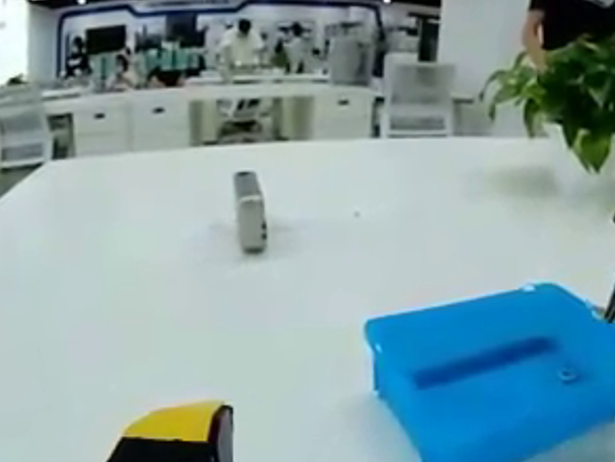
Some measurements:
Q: Tell me which of the point at <578, 362> and the point at <586, 154> is more distant from the lens.
A: It's the point at <586, 154>.
Q: From the camera, how far is the blue plastic box @ <502, 376>? No need to be exact.
A: Around 29 centimetres.
Q: Quick one: the point at <483, 263> nearer the lens than the point at <376, 339>? True or false?
A: false
Q: Kindly provide the distance between the point at <376, 339> and the blue plastic box @ <502, 376>. No need to be exact.
A: Approximately 11 centimetres.
Q: Is the point at <68, 265> or the point at <435, 183> the nearer one?
A: That would be the point at <68, 265>.
Q: Please report the distance between the lens and the point at <150, 446>. No need to be exact.
A: It's roughly 9 centimetres from the lens.
Q: How much distance lies between the point at <483, 263> and the point at <578, 362>, point to point? No need to be exact.
A: roughly 20 centimetres
